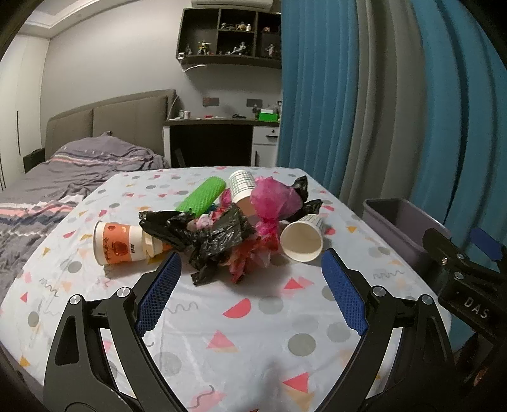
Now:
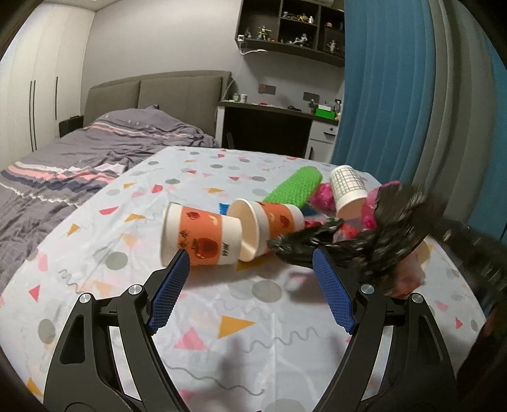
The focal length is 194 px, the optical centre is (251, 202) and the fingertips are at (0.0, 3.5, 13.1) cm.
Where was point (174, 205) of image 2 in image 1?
[100, 223]
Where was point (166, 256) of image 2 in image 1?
[98, 256]
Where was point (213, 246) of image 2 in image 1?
[124, 246]
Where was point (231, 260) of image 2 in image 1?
[140, 255]
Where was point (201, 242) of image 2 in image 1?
[116, 244]
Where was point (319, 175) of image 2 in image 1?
[221, 182]
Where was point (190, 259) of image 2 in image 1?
[113, 258]
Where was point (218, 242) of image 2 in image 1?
[126, 244]
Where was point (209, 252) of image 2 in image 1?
[123, 251]
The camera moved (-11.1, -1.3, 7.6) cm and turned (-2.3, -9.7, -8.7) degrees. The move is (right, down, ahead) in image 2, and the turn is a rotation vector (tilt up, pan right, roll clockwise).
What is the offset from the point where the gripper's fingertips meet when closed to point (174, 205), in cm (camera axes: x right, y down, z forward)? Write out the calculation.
Match in image 1: (100, 223)
Lens distortion: too large to triangulate
Depth by eye: about 18.5 cm
Right of the camera: about -7.8 cm
Down from the camera: about 0.3 cm
From the fingertips = (right, down, depth) - fingertips = (-7.8, 0.3, 18.5) - (0.0, 3.5, 13.1) = (-7.8, -3.2, 5.4) cm
Would the fingertips close on that exact spot? no
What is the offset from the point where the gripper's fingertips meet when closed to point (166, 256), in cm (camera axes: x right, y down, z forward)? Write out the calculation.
Match in image 1: (98, 256)
Lens distortion: too large to triangulate
Depth by eye: about 16.3 cm
Right of the camera: about -7.9 cm
Down from the camera: about 5.0 cm
From the fingertips = (right, down, depth) - fingertips = (-7.9, 5.0, 16.3) - (0.0, 3.5, 13.1) = (-7.9, 1.5, 3.2) cm
Would the fingertips close on that exact spot? no
